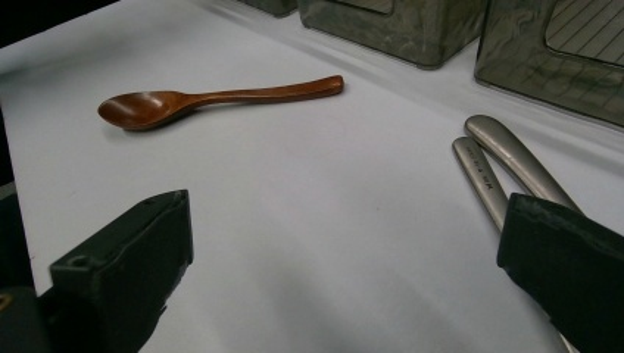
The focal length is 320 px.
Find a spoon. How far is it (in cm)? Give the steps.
Location: (139, 111)
Edges: (101, 115), (341, 91)
Size in pixels = sqrt((341 - 101)^2 + (115 - 91)^2) = 241 px
Actual size ≈ 17.6 cm
Distance from the camera = focal length * actual size / size in pixels = 320 * 17.6 / 241 = 23.4 cm
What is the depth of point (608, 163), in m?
0.15
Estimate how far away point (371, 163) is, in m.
0.18
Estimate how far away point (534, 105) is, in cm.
18.0
